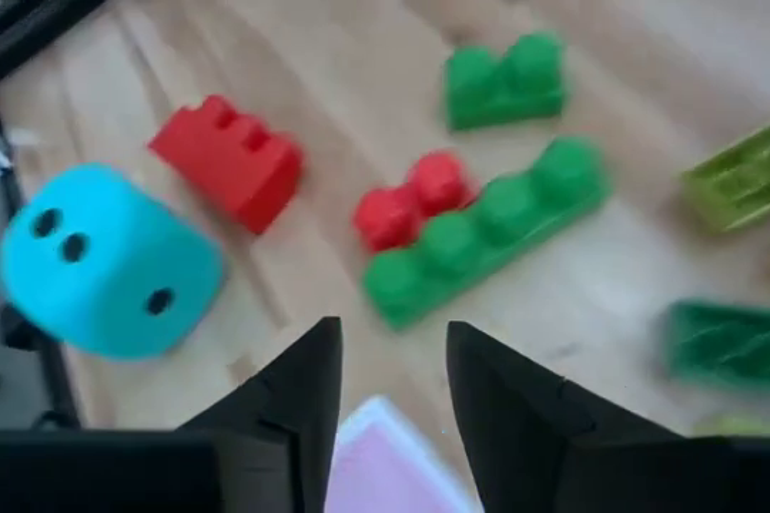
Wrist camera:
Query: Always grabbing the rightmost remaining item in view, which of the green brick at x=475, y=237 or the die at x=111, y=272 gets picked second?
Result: The die.
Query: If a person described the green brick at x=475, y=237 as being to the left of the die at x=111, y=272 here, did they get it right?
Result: No.
